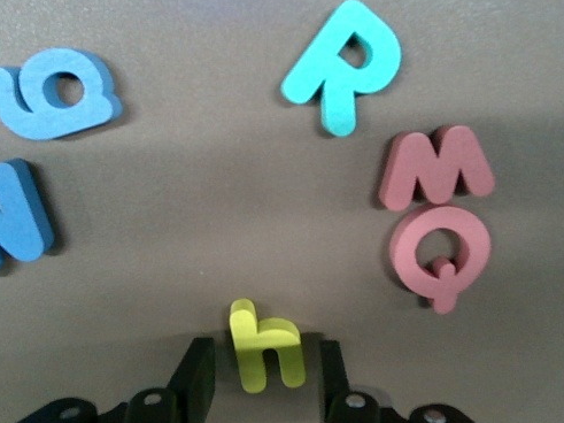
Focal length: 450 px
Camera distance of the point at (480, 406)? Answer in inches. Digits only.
6.9
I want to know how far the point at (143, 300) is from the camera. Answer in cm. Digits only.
15.6
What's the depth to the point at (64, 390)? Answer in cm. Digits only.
16.5
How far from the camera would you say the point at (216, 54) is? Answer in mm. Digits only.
135
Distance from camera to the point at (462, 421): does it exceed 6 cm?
Yes.
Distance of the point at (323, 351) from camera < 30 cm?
Yes.
